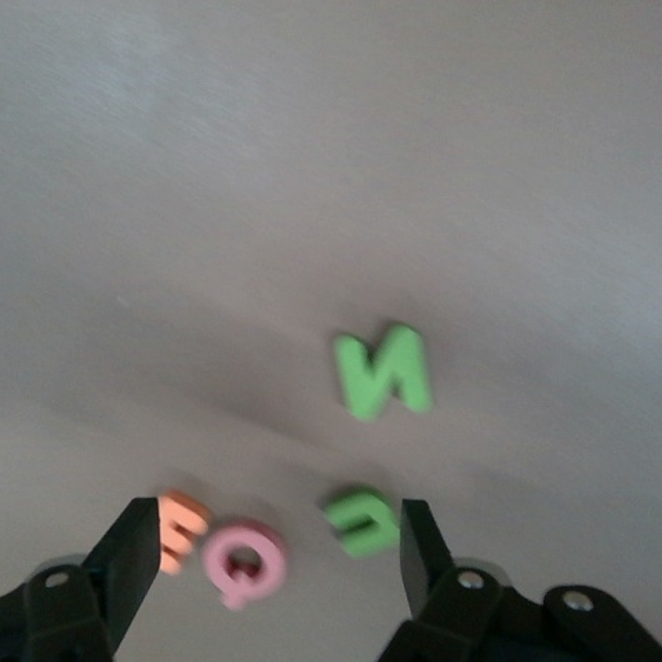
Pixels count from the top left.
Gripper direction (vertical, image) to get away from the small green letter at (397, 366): down.
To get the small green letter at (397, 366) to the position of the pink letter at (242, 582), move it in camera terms 6.1 centimetres to the left, 9.2 centimetres down and 2.5 centimetres forward.
